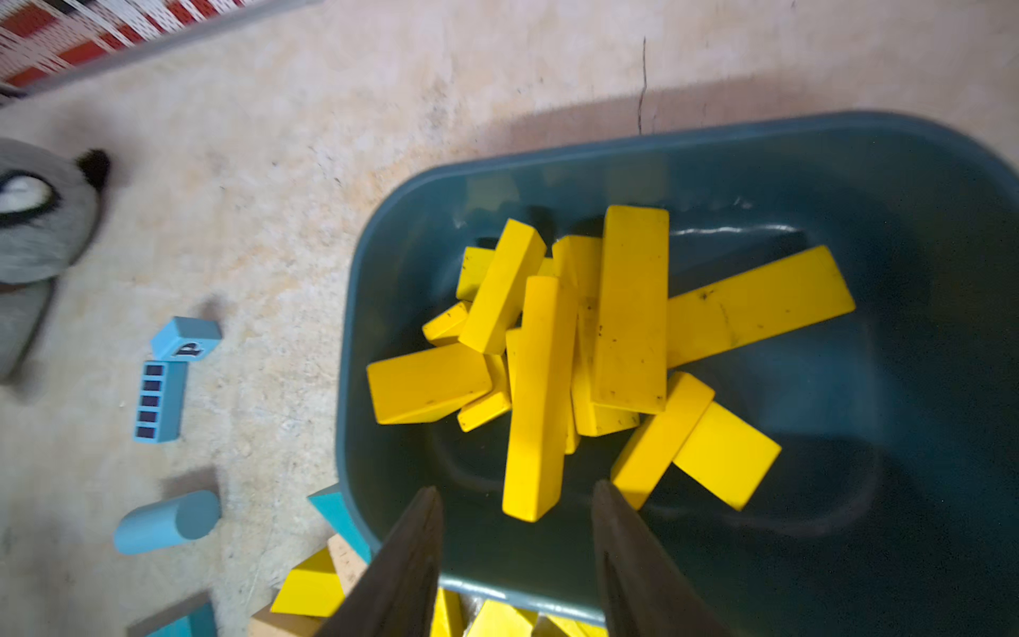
The yellow building block located at (631,308) sits 16.2 centimetres from the camera.
Measured across, the yellow building block located at (631,308) comes to 3.1 centimetres.
In the real world, the longest dimension of the yellow building block located at (631,308) is about 8.8 centimetres.
